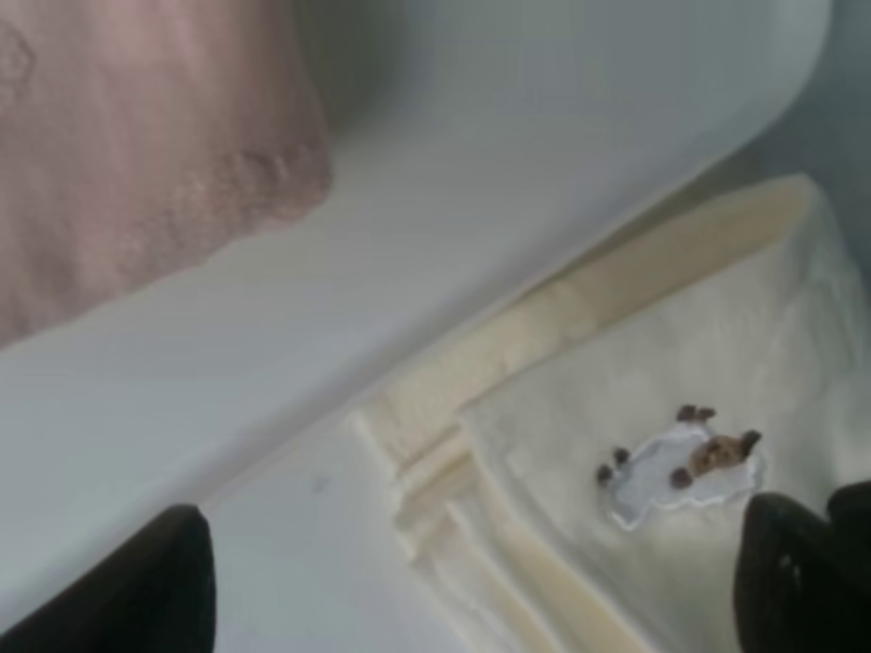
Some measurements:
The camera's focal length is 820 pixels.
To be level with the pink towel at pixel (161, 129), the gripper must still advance 2.0 centimetres.
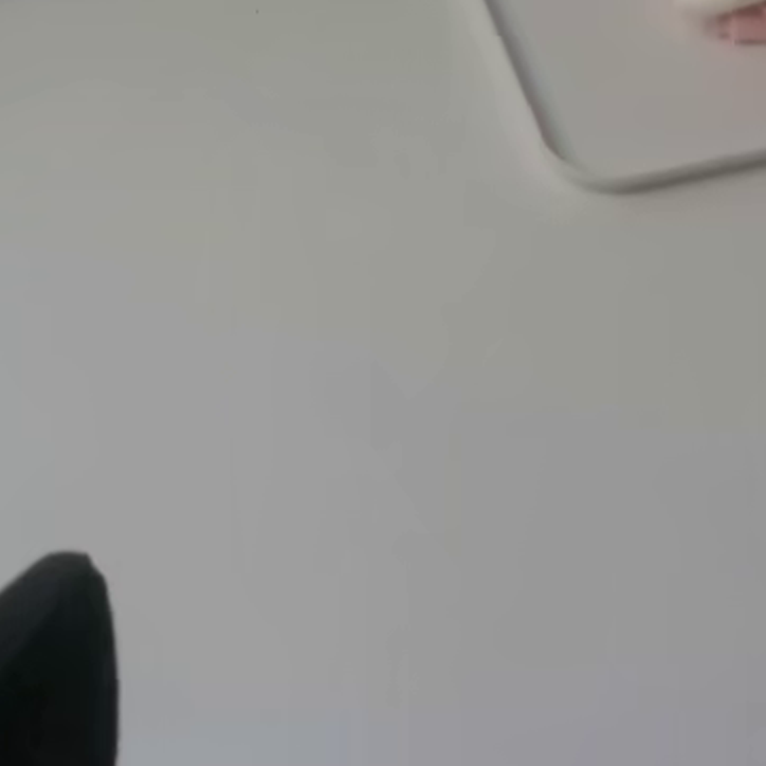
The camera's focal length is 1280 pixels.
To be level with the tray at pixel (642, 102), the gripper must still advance 42.9 centimetres.
